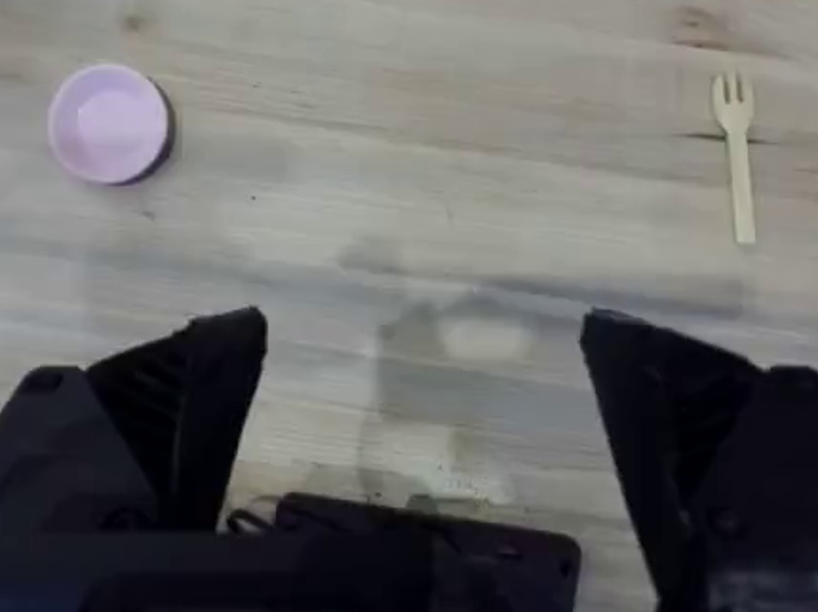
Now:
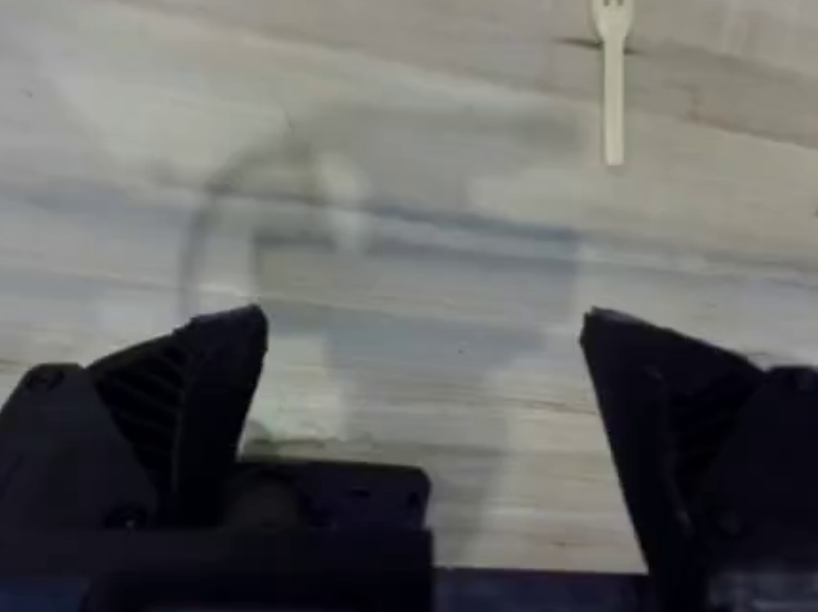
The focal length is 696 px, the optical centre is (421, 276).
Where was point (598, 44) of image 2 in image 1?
[722, 137]
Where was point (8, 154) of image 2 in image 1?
[235, 245]
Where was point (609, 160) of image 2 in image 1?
[740, 239]
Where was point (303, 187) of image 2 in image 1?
[463, 268]
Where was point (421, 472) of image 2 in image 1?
[571, 540]
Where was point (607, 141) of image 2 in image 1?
[737, 222]
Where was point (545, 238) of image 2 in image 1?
[684, 313]
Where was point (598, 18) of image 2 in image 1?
[720, 114]
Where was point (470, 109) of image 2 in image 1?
[606, 198]
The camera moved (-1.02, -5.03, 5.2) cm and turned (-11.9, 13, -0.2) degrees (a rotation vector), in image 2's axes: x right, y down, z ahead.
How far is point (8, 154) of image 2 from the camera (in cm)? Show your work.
Same point in image 1: (235, 245)
Lens distortion: small
Corrected for the turn = (235, 245) rotated by (11.9, -13, 0.2) degrees = (41, 85)
Disparity in y = 85 - 154 = -69 px
Pixels from centre = 85 - 276 = -191 px
Depth = (focal length * move down - pixels from centre * move ahead) / disparity = (696 * (-5.03) - (-191) * 5.2) / (-69) = (-3500.88 - (-993.2)) / (-69) = -2507.68 / (-69) = 36.3 cm
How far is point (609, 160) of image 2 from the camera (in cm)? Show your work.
Same point in image 1: (740, 239)
Lens distortion: small
Corrected for the turn = (740, 239) rotated by (11.9, -13, 0.2) degrees = (571, 99)
Disparity in y = 99 - 160 = -61 px
Pixels from centre = 99 - 276 = -177 px
Depth = (focal length * move down - pixels from centre * move ahead) / disparity = (696 * (-5.03) - (-177) * 5.2) / (-61) = (-3500.88 - (-920.4)) / (-61) = -2580.48 / (-61) = 42.3 cm
